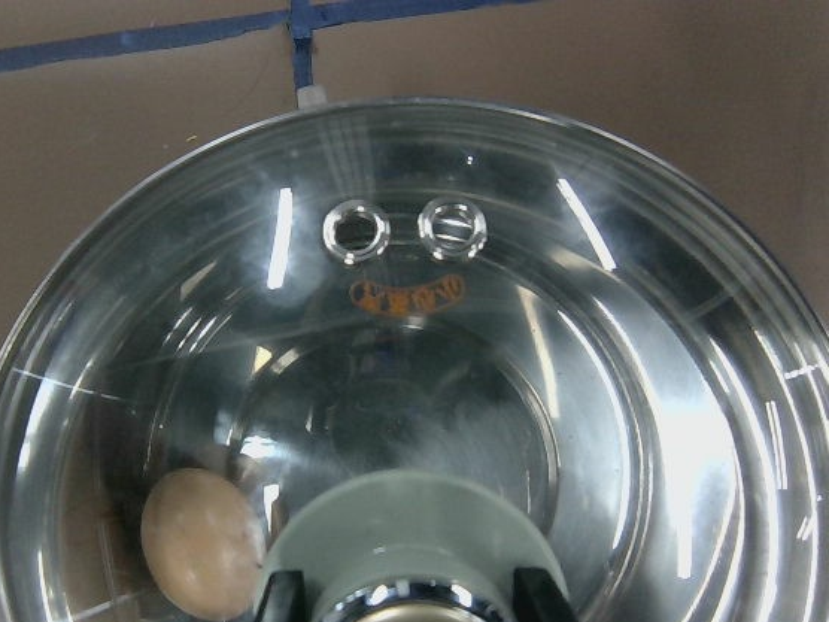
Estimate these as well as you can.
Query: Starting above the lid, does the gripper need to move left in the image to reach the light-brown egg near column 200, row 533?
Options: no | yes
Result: yes
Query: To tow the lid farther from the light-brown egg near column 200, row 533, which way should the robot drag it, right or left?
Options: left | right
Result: right
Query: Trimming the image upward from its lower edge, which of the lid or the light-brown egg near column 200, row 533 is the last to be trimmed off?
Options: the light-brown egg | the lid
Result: the lid
